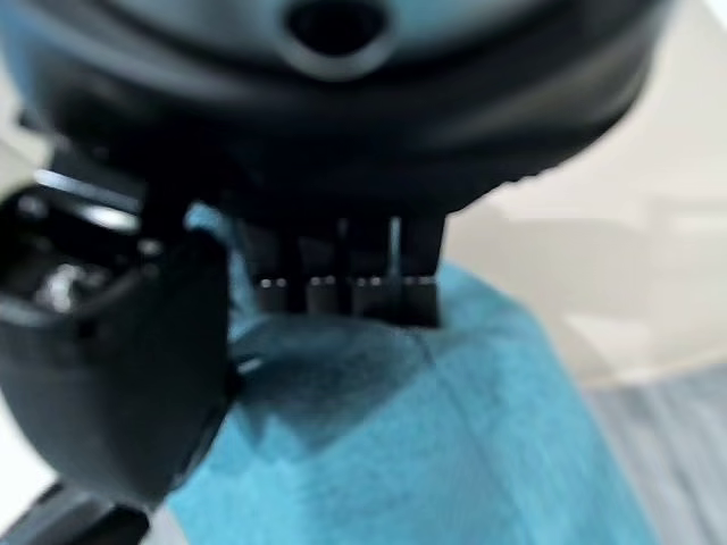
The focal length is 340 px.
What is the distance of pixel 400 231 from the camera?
105 mm

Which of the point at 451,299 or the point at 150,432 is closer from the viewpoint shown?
the point at 150,432

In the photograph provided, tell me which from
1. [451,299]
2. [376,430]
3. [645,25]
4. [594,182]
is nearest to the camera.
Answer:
[645,25]

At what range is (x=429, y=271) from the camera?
0.115 metres

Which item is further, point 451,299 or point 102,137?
point 451,299

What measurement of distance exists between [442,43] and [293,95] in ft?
0.071

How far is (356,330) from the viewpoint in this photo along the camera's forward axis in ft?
0.349

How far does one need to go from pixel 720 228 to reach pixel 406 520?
28.4 cm

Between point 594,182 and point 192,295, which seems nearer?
point 192,295

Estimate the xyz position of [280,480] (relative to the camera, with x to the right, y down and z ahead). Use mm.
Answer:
(-24, 57, 99)

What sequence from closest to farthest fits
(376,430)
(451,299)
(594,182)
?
(376,430) → (451,299) → (594,182)

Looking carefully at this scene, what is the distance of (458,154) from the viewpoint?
2.40 inches

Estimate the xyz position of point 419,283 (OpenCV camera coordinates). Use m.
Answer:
(0.019, 0.000, 0.115)

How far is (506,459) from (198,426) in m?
0.090

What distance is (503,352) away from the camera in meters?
0.110

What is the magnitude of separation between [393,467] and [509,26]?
10.2cm

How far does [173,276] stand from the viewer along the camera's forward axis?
0.185 ft

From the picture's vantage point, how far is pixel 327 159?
0.202ft

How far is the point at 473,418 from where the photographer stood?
0.333 ft

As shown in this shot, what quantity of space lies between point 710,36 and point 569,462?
34.4cm

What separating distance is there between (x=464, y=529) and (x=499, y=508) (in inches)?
0.53

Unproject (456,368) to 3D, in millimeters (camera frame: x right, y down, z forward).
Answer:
(28, 25, 102)

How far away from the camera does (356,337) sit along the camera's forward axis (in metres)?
0.105
